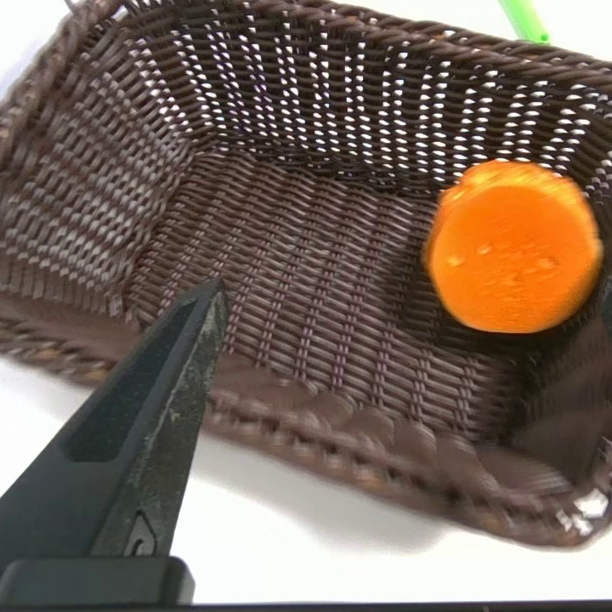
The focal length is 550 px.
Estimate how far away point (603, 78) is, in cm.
24.0
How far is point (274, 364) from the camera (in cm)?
29.4
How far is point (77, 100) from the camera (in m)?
0.273
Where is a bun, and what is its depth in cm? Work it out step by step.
Location: (512, 246)
Opposite edges: (427, 241), (603, 254)
Size in the image = √((603 - 427)² + (254 - 241)²) = 176 px
Physical size ≈ 7.8 cm
Distance = focal length · physical size / size in the image = 550 · 7.8 / 176 = 24.4 cm
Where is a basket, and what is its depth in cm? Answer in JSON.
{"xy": [305, 128], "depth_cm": 31.7}
